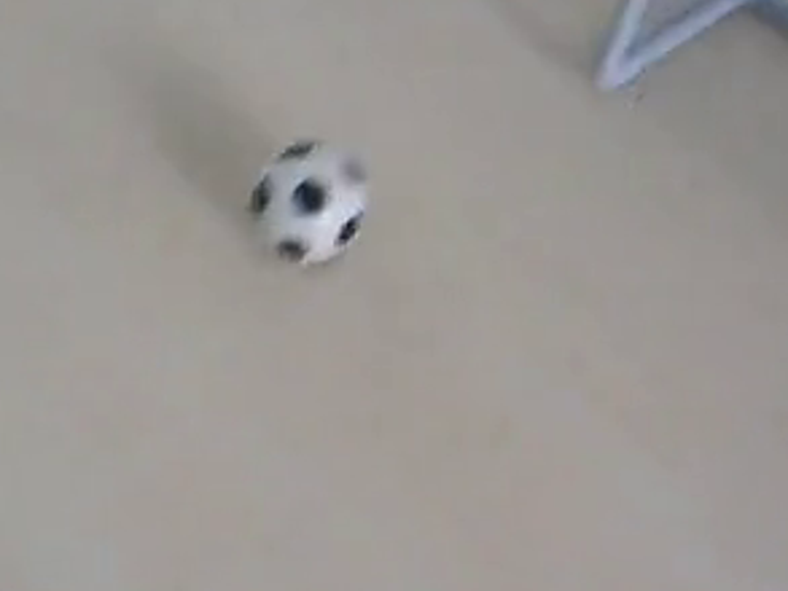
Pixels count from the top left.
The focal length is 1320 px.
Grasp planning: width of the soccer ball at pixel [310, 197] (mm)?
34

